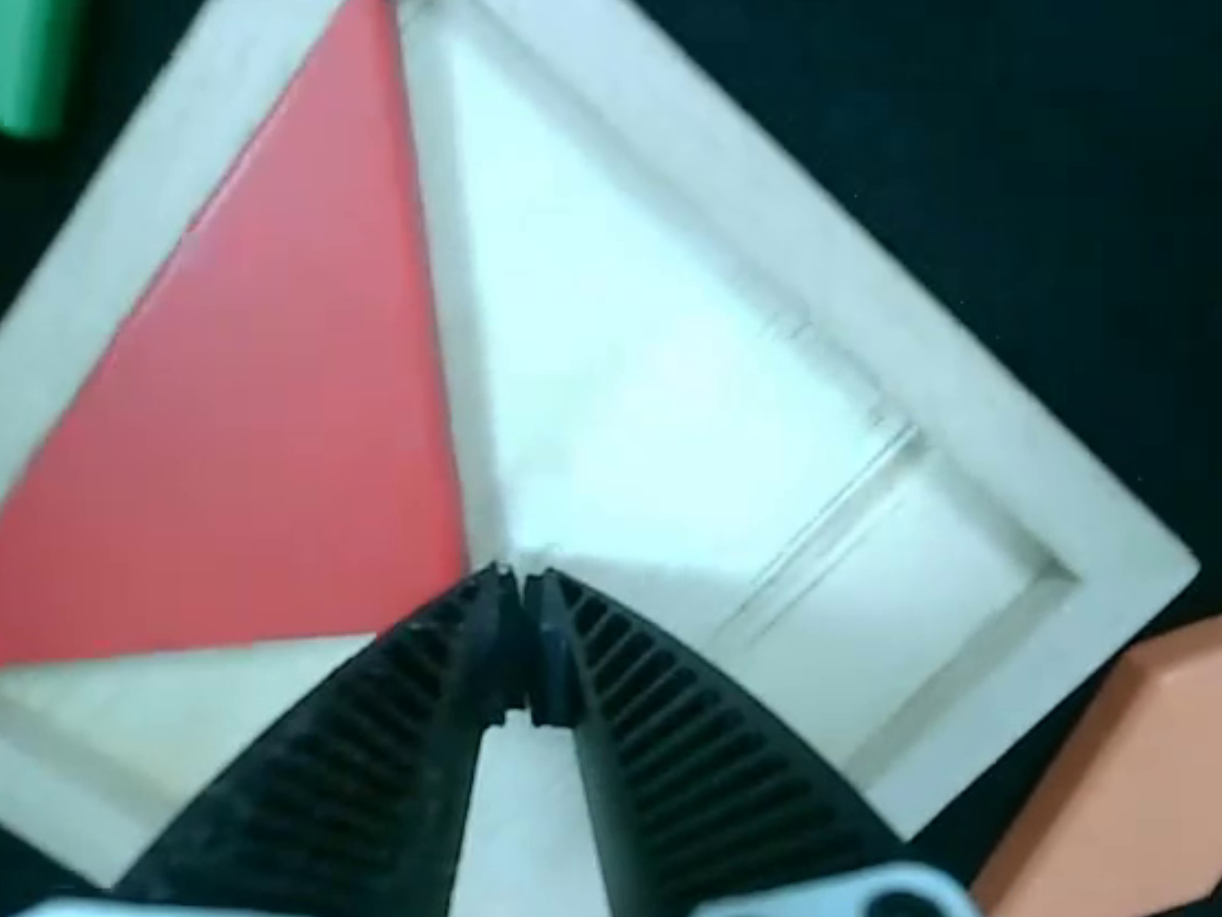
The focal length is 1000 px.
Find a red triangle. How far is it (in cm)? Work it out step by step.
Location: (240, 481)
Edges: (130, 319), (461, 548)
Apparent size = √((461 - 130)² + (548 - 319)²) = 402 px
True size ≈ 4.7 cm
Distance = focal length · true size / apparent size = 1000 · 4.7 / 402 = 11.7 cm
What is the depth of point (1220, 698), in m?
0.133
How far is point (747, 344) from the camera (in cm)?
12.2
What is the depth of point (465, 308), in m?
0.120
